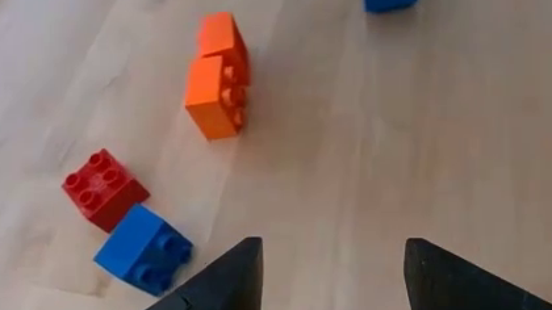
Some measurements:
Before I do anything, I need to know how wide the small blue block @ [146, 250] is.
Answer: About 0.034 metres across.
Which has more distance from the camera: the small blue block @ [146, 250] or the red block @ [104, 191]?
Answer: The red block.
